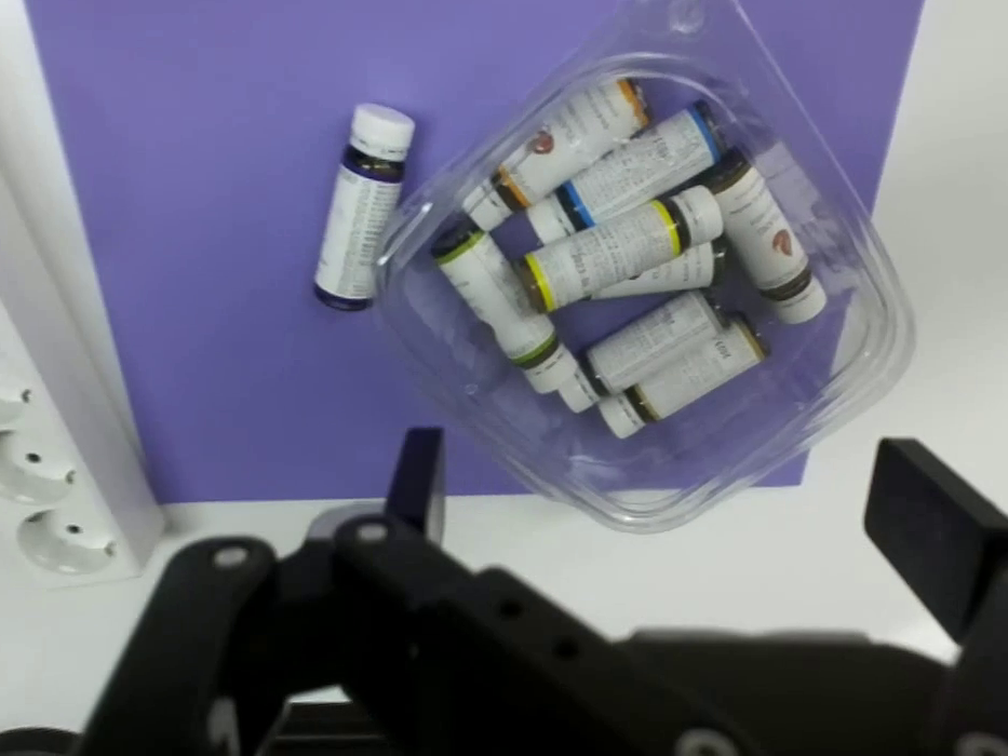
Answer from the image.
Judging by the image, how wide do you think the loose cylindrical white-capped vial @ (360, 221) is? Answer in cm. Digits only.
2.3
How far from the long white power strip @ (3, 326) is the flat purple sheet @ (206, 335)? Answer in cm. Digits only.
7.5
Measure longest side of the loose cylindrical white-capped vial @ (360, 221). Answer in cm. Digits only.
7.9
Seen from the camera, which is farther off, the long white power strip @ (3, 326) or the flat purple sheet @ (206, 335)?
flat purple sheet
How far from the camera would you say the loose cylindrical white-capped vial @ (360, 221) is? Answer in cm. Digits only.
29.8
